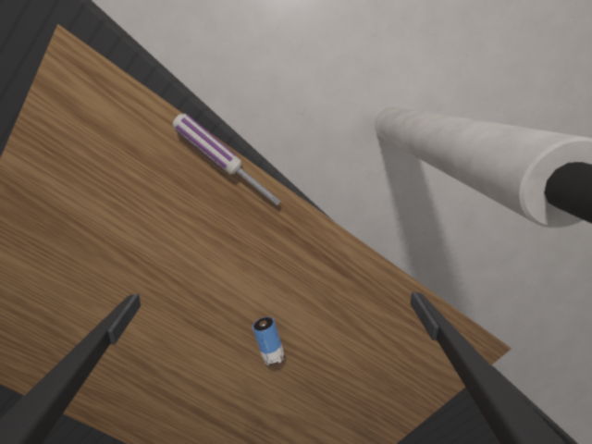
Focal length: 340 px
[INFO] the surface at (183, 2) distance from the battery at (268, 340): 86.6 centimetres.
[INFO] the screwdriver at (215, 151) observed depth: 31.9 centimetres.
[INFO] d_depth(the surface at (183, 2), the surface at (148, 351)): 42.9 centimetres.
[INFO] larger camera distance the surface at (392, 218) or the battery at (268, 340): The surface at (392, 218).
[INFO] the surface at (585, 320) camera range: 118.4 centimetres.
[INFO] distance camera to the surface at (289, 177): 101.0 centimetres.
